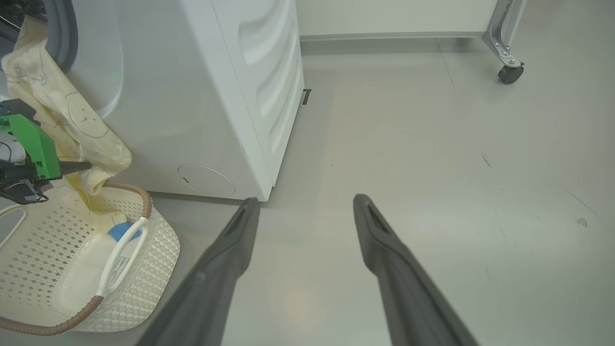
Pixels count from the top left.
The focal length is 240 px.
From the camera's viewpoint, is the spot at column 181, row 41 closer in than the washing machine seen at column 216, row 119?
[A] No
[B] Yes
B
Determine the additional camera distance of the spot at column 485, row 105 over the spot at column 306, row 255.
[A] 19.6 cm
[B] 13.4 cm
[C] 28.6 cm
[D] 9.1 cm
A
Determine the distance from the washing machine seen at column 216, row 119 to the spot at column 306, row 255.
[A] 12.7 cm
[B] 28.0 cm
B
